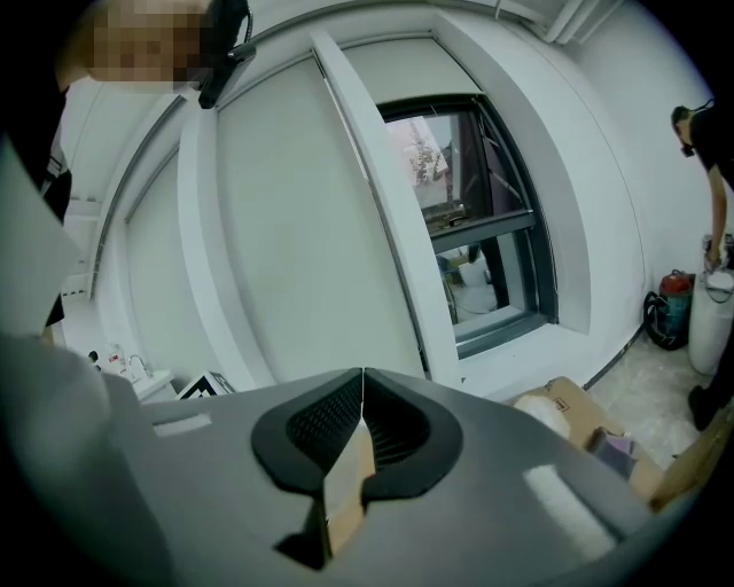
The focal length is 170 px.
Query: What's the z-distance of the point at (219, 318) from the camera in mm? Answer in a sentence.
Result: The point at (219, 318) has a depth from the camera of 677 mm.
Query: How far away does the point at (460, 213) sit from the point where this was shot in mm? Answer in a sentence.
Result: From the lens, the point at (460, 213) is about 1385 mm away.
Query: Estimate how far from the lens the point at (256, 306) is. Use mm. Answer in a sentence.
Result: From where the picture was taken, the point at (256, 306) is about 787 mm away.
